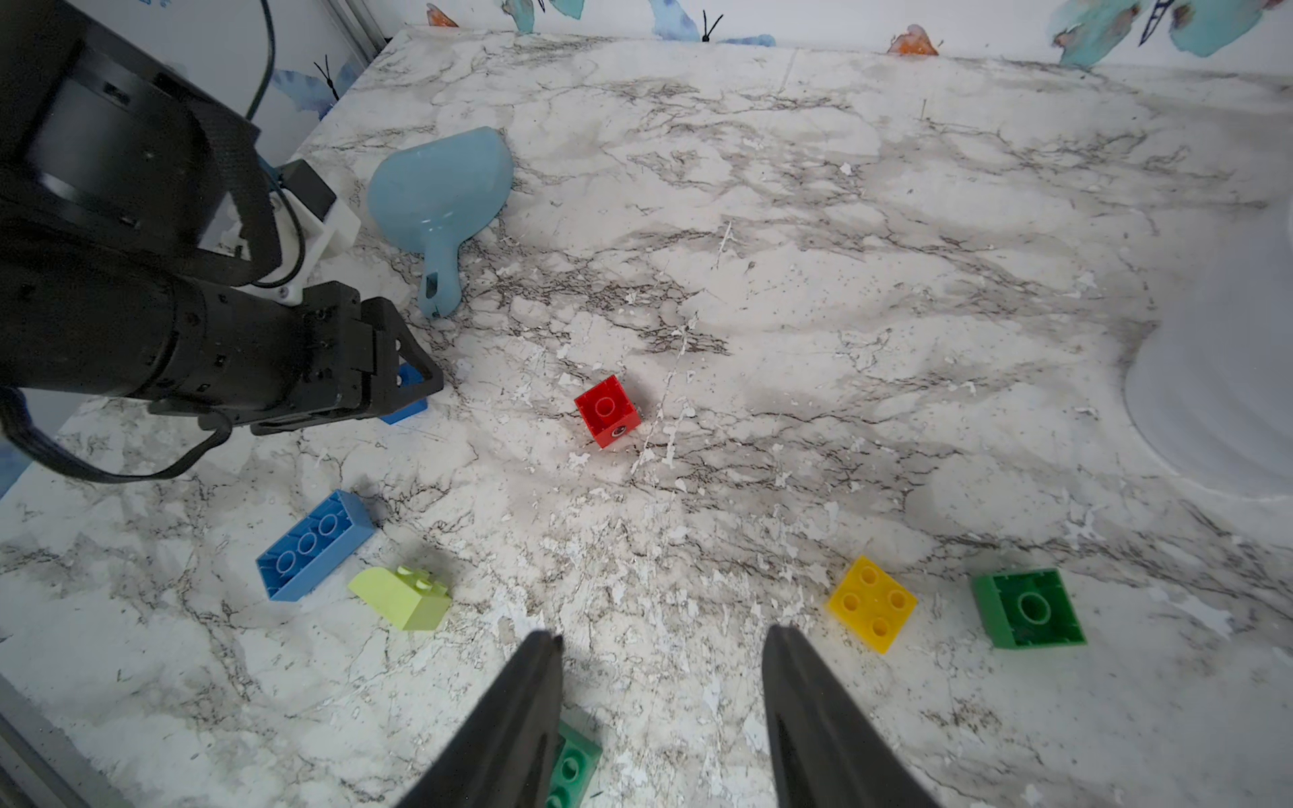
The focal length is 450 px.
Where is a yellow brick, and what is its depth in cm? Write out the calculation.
Pixel: (873, 605)
Edge pixels: (852, 629), (893, 578)
Apparent size = √((893 − 852)² + (629 − 578)²) = 65 px
Physical size ≈ 3.2 cm
Depth = focal length × physical size ÷ apparent size = 450 × 3.2 ÷ 65 = 22.2 cm
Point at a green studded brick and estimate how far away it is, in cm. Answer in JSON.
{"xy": [577, 763], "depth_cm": 22.7}
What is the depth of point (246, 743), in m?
0.27
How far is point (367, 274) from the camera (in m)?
0.41
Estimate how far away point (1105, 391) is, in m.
0.27
